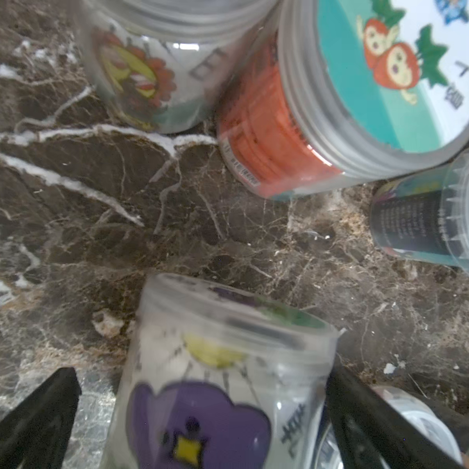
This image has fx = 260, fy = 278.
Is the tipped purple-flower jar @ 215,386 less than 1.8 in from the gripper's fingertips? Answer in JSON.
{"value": true}
